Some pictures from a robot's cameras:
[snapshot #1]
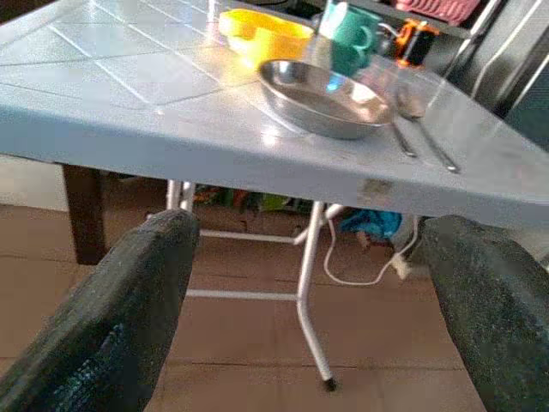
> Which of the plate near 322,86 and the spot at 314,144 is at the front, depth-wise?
The spot at 314,144
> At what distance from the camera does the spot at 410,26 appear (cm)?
81.9 centimetres
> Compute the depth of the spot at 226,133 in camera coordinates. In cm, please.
32.5 centimetres
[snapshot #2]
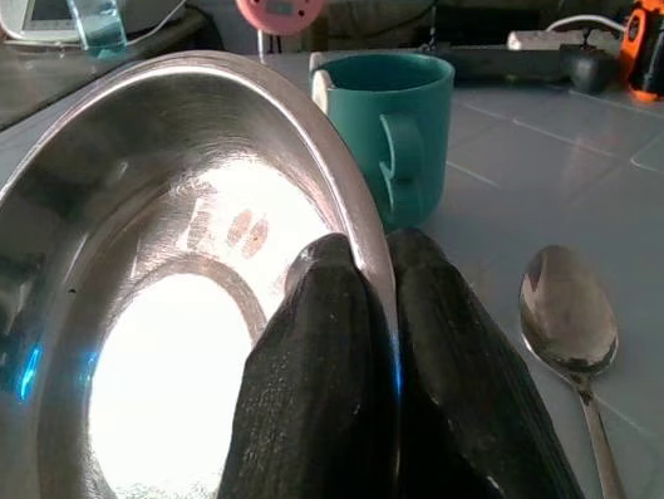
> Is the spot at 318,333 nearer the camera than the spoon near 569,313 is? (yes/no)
Yes
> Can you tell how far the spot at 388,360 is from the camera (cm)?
7.3 centimetres
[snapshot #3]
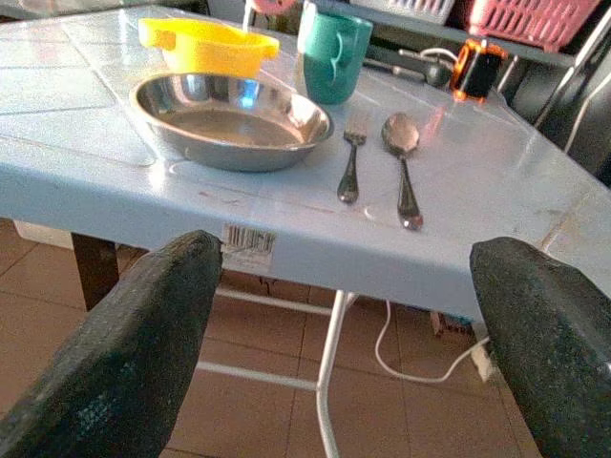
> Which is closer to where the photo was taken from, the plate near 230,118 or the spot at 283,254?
The spot at 283,254
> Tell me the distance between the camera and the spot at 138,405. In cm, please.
6.0 centimetres
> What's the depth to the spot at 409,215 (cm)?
28.8 centimetres
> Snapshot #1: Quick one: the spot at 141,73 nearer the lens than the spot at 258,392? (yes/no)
Yes
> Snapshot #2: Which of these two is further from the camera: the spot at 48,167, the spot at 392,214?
The spot at 392,214
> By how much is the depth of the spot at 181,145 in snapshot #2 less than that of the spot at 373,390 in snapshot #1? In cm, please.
80.8 centimetres
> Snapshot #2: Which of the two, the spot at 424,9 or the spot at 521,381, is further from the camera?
The spot at 424,9
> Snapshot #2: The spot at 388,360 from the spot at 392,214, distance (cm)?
20.2 centimetres
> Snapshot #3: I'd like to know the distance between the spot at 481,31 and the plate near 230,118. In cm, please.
75.1 centimetres
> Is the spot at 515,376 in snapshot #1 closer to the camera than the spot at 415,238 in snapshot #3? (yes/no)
Yes
